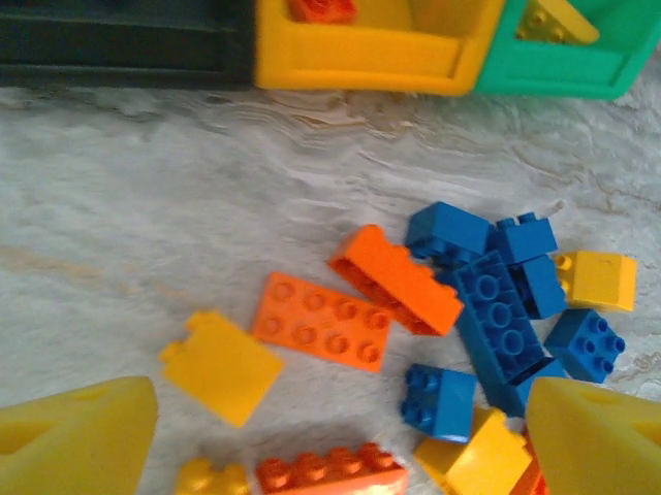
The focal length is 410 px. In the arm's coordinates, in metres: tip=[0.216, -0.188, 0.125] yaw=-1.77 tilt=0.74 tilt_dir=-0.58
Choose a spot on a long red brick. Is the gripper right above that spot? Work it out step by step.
Long red brick: at (331, 470)
Where the gripper would land: (278, 375)
Error right in the image ≈ 0.026 m
Error up in the image ≈ -0.042 m
Image right, in the arm's axes = (cos(yaw), sin(yaw)) = (cos(-1.77), sin(-1.77)) = (-0.198, -0.980)
Image up, in the arm's axes = (-sin(yaw), cos(yaw)) = (0.980, -0.198)
Move = error right · image right + error up · image up = 0.026 · (-0.198, -0.980) + (-0.042) · (0.980, -0.198) = (-0.046, -0.017) m
Target = tip + move = (0.216, -0.188) + (-0.046, -0.017) = (0.170, -0.205) m
Length of the move = √((-0.046)² + (-0.017)²) = 0.049 m
Lined up (within 0.02 m)? 0.049 ≥ 0.02, so no
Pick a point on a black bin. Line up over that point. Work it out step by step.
Black bin: at (124, 52)
Where the gripper would land: (278, 375)
Error right in the image ≈ -0.071 m
Error up in the image ≈ 0.130 m
Image right, in the arm's axes = (cos(yaw), sin(yaw)) = (cos(-1.77), sin(-1.77)) = (-0.198, -0.980)
Image up, in the arm's axes = (-sin(yaw), cos(yaw)) = (0.980, -0.198)
Move = error right · image right + error up · image up = -0.071 · (-0.198, -0.980) + 0.130 · (0.980, -0.198) = (0.141, 0.044) m
Target = tip + move = (0.216, -0.188) + (0.141, 0.044) = (0.357, -0.144) m
Length of the move = √(0.141² + 0.044²) = 0.148 m
Lined up before the move (within 0.02 m)? 0.148 ≥ 0.02, so no
